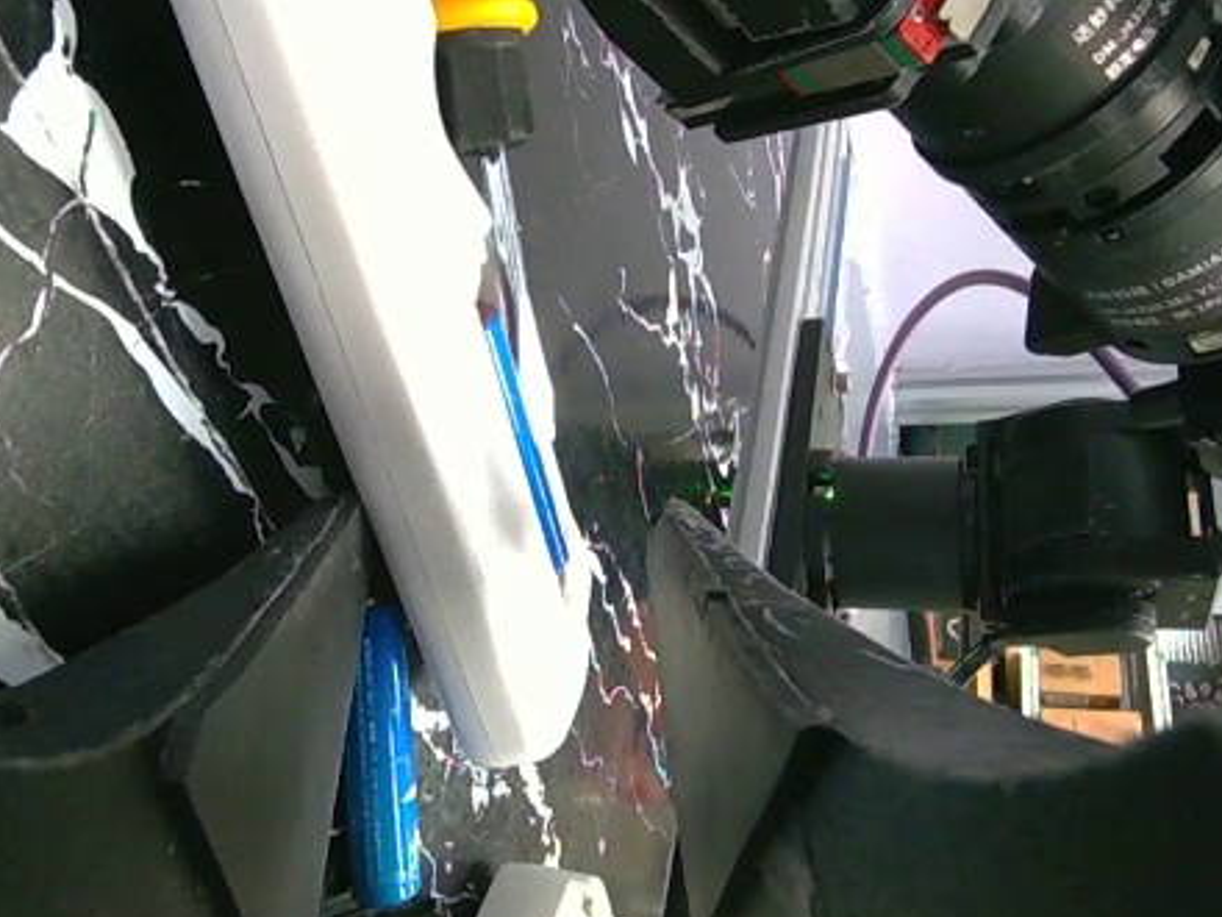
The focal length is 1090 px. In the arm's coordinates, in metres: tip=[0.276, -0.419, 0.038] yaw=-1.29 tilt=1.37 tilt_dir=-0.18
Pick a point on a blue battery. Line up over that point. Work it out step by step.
Blue battery: pixel (379, 748)
Going straight down, the gripper lands at: (501, 525)
Error right in the picture ≈ 0.001 m
Error up in the picture ≈ -0.030 m
Picture right, in the arm's axes = (cos(yaw), sin(yaw)) = (cos(-1.29), sin(-1.29)) = (0.277, -0.961)
Picture up, in the arm's axes = (-sin(yaw), cos(yaw)) = (0.961, 0.277)
Move = error right × picture right + error up × picture up = 0.001 × (0.277, -0.961) + (-0.030) × (0.961, 0.277) = (-0.029, -0.009) m
Goal = tip + move = (0.276, -0.419) + (-0.029, -0.009) = (0.247, -0.428) m
Length of the move = √((-0.029)² + (-0.009)²) = 0.030 m
Lined up before the move (within 0.02 m)? 0.030 ≥ 0.02, so no
